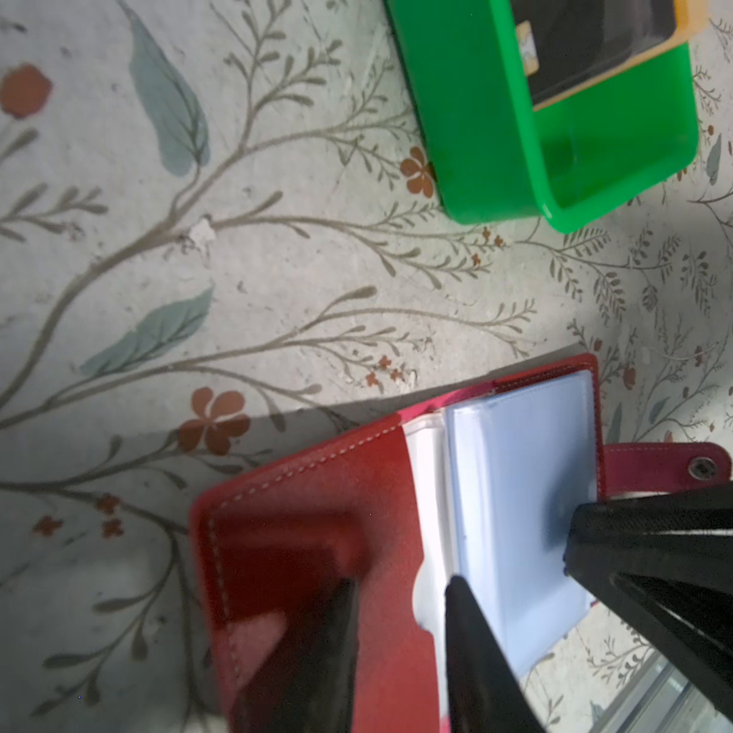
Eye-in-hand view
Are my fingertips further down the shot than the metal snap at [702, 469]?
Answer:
yes
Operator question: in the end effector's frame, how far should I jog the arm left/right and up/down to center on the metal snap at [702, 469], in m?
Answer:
0.130 m to the right and 0.027 m down
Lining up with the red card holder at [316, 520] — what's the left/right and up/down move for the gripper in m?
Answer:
0.020 m to the left and 0.011 m up
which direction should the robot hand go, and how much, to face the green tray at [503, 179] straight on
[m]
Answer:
0.027 m to the right and 0.081 m up
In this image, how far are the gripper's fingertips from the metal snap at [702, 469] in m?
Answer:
0.153 m
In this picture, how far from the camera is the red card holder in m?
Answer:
0.102 m
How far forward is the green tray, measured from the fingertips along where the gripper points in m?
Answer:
0.047 m
